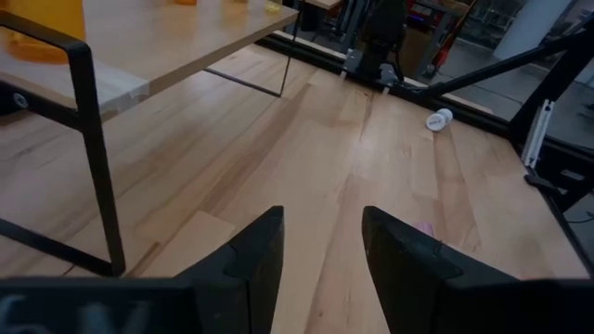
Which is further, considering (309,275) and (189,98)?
(189,98)

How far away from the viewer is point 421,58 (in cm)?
241.4

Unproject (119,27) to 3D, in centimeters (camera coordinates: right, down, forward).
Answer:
(-14.4, -11.4, 23.8)

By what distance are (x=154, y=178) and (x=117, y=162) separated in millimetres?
46

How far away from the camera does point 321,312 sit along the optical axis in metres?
0.26

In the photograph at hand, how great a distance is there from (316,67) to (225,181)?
0.49 metres

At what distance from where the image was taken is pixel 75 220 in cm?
26.2

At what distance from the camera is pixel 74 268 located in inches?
9.09

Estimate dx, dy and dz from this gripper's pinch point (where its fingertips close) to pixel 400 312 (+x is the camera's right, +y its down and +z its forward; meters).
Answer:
(0.016, 0.017, -0.033)

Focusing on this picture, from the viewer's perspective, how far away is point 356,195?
1.294 feet

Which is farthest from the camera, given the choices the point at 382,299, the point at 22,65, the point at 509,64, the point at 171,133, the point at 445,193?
the point at 509,64

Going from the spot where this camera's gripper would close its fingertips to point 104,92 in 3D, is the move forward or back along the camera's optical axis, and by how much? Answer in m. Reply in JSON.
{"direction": "forward", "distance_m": 0.055}

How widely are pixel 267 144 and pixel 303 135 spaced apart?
0.231ft

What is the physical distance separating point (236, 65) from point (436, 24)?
2272 millimetres

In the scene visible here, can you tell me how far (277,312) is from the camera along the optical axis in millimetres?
248

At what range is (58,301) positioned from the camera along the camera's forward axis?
34 mm

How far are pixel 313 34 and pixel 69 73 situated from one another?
3.38 meters

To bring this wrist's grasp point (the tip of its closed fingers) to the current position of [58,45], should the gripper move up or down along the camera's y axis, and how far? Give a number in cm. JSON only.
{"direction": "up", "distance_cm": 7.2}

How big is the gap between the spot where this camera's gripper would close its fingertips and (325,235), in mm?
224

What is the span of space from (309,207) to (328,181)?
61 millimetres

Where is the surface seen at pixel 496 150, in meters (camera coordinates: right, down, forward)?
(0.422, -0.041, 0.637)

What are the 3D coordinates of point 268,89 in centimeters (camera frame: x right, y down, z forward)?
(-5.7, -15.2, 57.0)

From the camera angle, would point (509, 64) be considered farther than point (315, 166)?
Yes

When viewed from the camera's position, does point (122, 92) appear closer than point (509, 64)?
Yes

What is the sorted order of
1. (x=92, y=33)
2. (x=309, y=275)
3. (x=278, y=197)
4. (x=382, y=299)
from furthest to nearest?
(x=278, y=197) → (x=309, y=275) → (x=92, y=33) → (x=382, y=299)

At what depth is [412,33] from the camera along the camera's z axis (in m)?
2.37

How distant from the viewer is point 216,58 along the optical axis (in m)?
0.26
